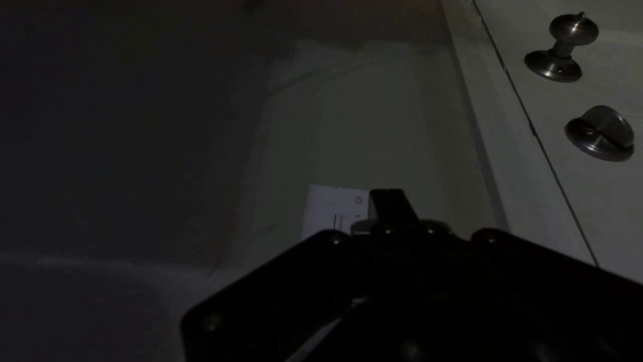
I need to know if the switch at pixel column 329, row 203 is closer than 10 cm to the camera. No.
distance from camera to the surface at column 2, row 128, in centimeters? 31.0 cm.
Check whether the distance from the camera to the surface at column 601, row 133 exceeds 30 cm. Yes.
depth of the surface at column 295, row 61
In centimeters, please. 42.5 cm.
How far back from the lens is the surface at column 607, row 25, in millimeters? 593 mm.
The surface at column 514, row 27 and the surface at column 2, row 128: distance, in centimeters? 63.9 cm.
